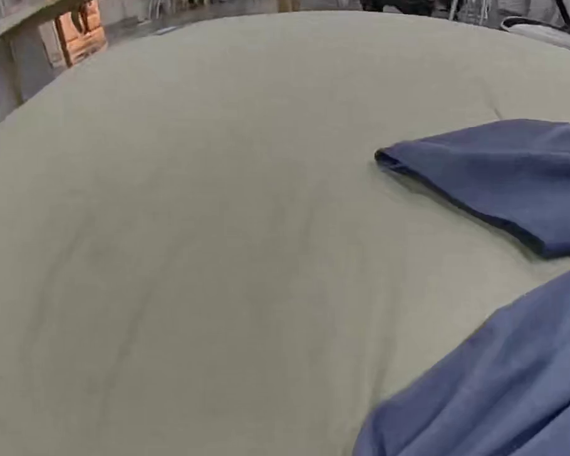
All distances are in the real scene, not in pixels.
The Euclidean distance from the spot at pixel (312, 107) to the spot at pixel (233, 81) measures 0.134 meters.
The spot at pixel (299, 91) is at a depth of 0.327 meters.
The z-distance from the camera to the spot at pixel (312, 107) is 0.294 meters.
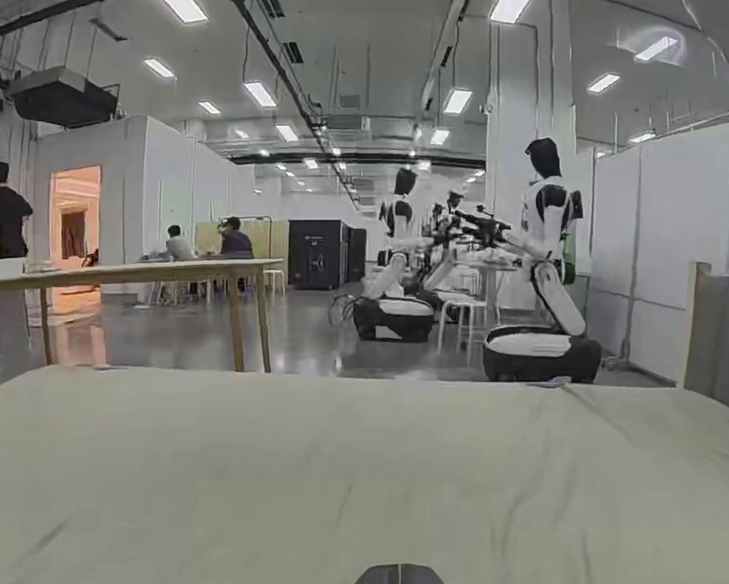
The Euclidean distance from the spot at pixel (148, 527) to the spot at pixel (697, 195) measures 3.202 meters.
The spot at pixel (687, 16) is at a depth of 5.171 meters.
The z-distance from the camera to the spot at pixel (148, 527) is 0.462 meters.
